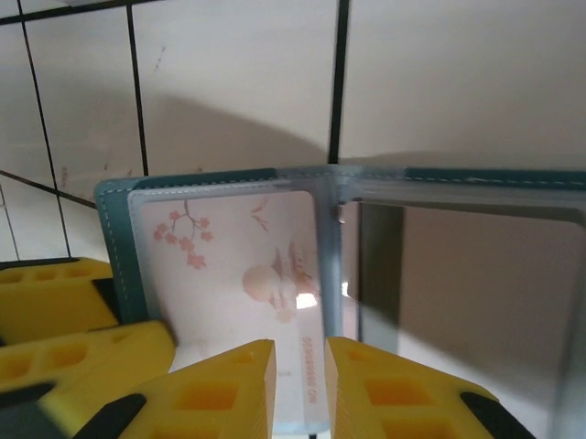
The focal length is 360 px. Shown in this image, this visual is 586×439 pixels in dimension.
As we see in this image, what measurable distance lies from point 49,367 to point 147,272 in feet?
0.123

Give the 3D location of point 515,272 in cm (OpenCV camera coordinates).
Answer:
(5.1, 1.1, 8.3)

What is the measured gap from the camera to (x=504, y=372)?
3.51 inches

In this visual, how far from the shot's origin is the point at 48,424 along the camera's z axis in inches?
3.39

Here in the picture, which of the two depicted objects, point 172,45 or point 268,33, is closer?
point 268,33

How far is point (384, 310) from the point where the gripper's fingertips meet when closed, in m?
0.028

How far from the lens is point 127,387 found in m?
0.104

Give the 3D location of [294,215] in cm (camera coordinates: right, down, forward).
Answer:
(0.0, -0.2, 10.9)

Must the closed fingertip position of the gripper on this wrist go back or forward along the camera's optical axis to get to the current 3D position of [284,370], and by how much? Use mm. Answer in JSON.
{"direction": "forward", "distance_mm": 32}

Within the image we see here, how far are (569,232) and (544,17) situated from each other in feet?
0.152

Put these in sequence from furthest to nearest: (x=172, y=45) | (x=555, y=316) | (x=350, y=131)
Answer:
(x=172, y=45), (x=350, y=131), (x=555, y=316)

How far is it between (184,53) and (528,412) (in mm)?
158

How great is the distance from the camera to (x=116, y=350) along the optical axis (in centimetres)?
10.4

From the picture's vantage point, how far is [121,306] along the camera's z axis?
125 millimetres

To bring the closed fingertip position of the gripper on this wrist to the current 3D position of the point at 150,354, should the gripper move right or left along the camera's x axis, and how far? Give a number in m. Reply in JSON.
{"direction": "left", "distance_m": 0.047}

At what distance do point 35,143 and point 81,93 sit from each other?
7.5 centimetres

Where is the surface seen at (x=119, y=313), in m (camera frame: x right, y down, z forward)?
(-0.062, 0.032, 0.129)

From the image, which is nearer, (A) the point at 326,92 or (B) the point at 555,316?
(B) the point at 555,316

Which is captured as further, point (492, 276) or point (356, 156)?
point (356, 156)

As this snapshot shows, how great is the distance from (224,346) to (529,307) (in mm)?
92

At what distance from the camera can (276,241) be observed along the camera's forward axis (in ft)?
0.366

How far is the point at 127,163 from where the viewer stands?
0.179 meters

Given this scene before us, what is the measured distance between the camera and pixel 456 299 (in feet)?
0.299

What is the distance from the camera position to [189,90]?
142 millimetres

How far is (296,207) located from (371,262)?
0.027 m

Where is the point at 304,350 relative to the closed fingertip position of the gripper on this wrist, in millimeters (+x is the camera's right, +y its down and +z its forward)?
(2, 8, 28)

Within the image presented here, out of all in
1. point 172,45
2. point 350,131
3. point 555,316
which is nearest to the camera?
point 555,316
